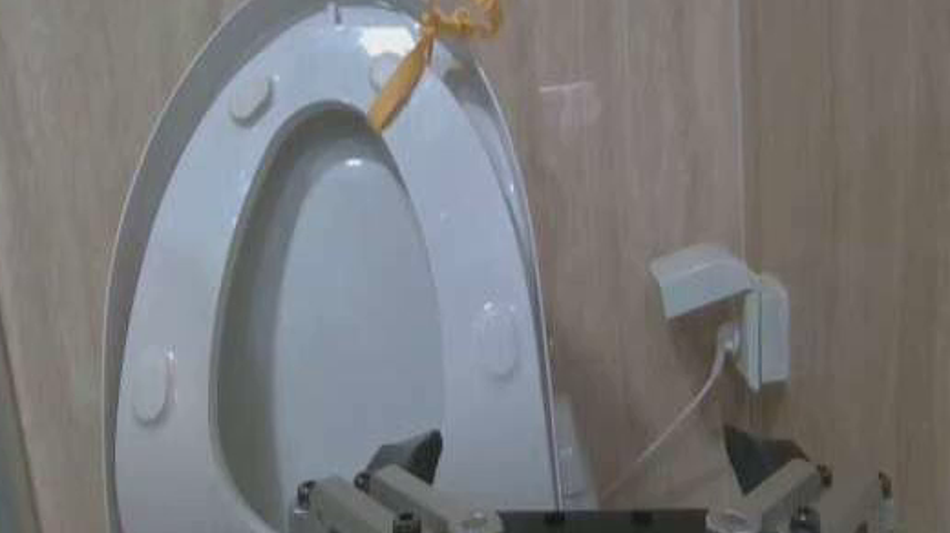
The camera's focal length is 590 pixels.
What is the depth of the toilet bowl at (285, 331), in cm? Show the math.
True span ~ 39.8 cm
Edge pixels: (104, 341), (543, 317)
Span in pixels = sqrt((543 - 104)**2 + (341 - 317)**2) = 440 px
Depth = focal length * true span / span in pixels = 590 * 39.8 / 440 = 53.4 cm
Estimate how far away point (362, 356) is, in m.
0.557
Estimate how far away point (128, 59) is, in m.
0.782
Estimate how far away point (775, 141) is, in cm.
69.3
